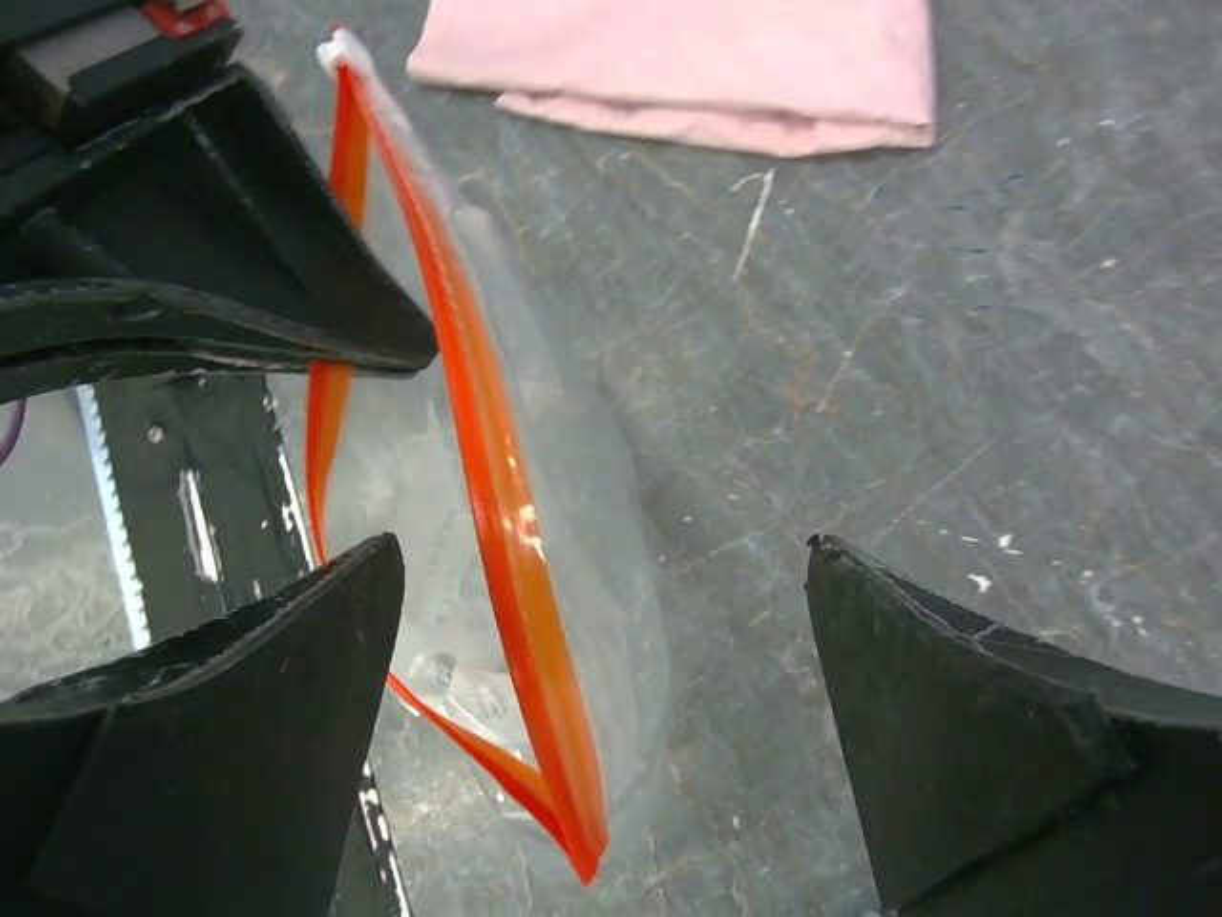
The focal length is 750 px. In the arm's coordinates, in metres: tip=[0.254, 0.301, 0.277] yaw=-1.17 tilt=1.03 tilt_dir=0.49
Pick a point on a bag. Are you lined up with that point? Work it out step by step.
Bag: at (531, 644)
Spot straight below the gripper: (675, 555)
Error right in the picture ≈ -0.015 m
Error up in the picture ≈ -0.021 m
Picture right, in the arm's axes = (cos(yaw), sin(yaw)) = (cos(-1.17), sin(-1.17)) = (0.390, -0.921)
Picture up, in the arm's axes = (-sin(yaw), cos(yaw)) = (0.921, 0.390)
Move = error right × picture right + error up × picture up = -0.015 × (0.390, -0.921) + (-0.021) × (0.921, 0.390) = (-0.025, 0.006) m
New position = tip + move = (0.254, 0.301) + (-0.025, 0.006) = (0.229, 0.307) m
Distance to move = √((-0.025)² + 0.006²) = 0.026 m
Lined up (within 0.02 m)? 0.026 ≥ 0.02, so no
